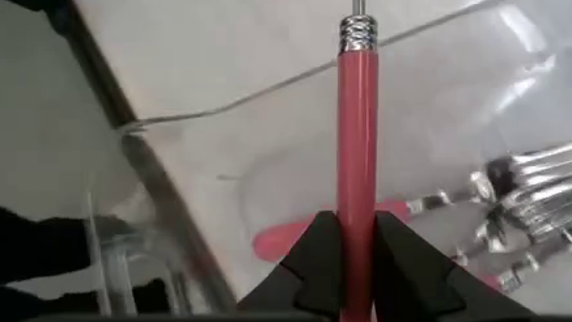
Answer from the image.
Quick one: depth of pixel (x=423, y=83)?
23.9 centimeters, roughly.
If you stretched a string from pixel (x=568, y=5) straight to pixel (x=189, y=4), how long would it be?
~23.5 centimeters
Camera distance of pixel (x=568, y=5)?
Its depth is about 21.6 centimeters.
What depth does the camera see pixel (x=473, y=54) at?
The camera is 23.1 centimeters from pixel (x=473, y=54).
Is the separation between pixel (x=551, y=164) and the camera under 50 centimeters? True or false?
true
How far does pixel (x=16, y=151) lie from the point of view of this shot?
Somewhere near 146.1 centimeters.
